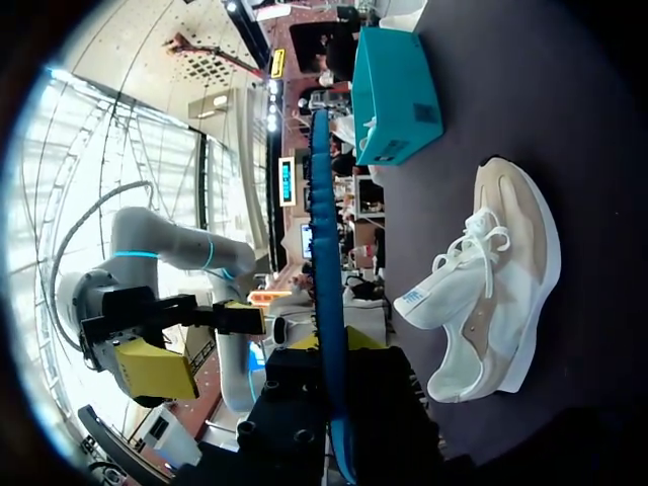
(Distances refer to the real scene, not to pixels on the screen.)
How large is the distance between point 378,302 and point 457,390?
3.099ft

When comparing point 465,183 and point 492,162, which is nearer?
point 492,162

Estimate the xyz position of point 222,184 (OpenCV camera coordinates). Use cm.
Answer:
(-372.7, -206.3, 587.9)

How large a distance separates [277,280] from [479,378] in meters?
7.205

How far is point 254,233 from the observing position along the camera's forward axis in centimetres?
711.9

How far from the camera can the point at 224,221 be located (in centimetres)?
623.7

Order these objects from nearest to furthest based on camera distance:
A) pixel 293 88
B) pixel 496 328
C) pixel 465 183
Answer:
pixel 496 328
pixel 465 183
pixel 293 88

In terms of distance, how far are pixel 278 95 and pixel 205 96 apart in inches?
96.67

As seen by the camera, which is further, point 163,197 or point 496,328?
point 163,197

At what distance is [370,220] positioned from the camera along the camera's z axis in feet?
8.948

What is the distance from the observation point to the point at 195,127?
4810 mm

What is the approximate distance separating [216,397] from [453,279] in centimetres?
347.7

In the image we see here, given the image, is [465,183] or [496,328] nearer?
[496,328]

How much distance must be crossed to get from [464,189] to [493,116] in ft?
0.471

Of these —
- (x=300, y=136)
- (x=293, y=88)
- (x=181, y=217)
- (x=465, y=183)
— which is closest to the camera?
(x=465, y=183)

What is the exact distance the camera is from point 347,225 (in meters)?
3.125

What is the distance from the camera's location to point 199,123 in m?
4.786

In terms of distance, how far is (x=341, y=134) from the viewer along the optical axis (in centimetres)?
220.7

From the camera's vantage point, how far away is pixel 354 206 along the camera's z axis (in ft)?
8.629

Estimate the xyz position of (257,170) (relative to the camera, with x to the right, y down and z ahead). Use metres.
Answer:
(-2.821, -2.739, 6.698)

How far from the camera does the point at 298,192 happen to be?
7.322 metres

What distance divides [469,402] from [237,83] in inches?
295.09

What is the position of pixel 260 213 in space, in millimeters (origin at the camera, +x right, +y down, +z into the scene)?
(-2741, -1269, 7079)
